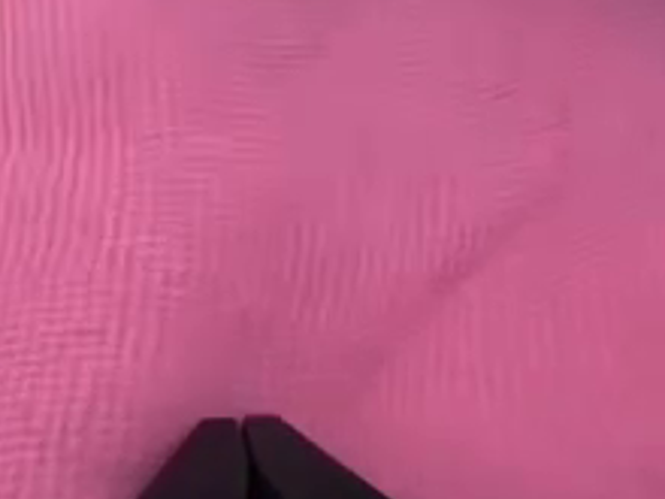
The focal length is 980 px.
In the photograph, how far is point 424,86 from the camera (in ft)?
0.50

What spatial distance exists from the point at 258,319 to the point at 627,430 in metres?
0.04

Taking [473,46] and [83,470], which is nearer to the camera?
[83,470]

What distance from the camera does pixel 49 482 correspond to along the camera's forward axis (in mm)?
111

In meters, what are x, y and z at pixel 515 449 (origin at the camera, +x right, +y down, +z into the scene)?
(0.020, 0.023, 0.118)

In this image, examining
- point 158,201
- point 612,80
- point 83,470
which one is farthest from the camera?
point 612,80

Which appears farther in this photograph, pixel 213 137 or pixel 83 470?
pixel 213 137

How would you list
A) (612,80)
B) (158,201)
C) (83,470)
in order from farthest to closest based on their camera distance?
(612,80) → (158,201) → (83,470)

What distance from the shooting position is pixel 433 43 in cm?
15.9

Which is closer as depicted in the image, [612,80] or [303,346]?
[303,346]

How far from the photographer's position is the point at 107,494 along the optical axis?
4.37 inches

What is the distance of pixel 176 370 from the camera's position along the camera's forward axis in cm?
12.1

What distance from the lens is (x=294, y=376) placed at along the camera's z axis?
124 millimetres

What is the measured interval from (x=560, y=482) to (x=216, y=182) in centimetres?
5.9

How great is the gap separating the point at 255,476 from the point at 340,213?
5.6cm

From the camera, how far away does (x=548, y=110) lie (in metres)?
0.15

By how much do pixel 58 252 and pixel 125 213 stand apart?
0.035 feet

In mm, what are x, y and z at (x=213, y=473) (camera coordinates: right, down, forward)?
(-11, 20, 87)

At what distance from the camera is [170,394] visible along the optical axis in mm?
119

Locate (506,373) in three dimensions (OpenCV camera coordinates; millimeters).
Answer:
(20, 15, 125)

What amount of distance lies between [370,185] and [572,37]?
42mm

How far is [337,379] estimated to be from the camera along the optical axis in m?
0.12

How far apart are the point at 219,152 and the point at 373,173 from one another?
0.072ft
